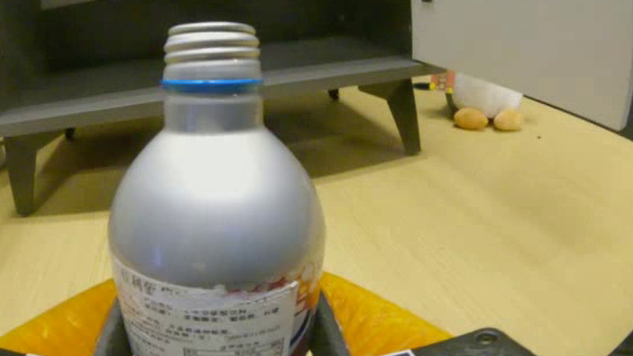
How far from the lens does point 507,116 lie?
0.452 meters

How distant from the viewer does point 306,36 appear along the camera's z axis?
0.508m

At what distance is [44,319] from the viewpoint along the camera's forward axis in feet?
0.306

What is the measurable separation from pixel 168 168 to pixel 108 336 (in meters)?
0.068

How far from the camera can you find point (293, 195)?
95 mm

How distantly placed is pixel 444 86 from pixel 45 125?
0.521 meters

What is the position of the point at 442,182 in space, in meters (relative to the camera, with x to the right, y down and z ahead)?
(0.135, 0.009, 0.379)

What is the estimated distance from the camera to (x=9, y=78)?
0.275 m

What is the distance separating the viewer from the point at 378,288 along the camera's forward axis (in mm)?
262

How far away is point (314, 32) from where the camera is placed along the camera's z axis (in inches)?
21.01

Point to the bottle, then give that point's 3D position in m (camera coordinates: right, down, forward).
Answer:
[215, 244], at (-0.022, 0.017, 0.080)

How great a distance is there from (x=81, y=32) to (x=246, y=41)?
48.0cm

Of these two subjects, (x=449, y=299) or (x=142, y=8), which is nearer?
(x=449, y=299)

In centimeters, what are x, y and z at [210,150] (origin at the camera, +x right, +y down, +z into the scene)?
(-2.5, -0.7, 8.6)

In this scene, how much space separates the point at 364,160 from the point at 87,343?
36.5 centimetres

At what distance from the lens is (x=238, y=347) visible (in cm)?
8.9

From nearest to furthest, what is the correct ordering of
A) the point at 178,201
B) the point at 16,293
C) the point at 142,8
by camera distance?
the point at 178,201
the point at 16,293
the point at 142,8

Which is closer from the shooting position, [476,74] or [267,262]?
[267,262]
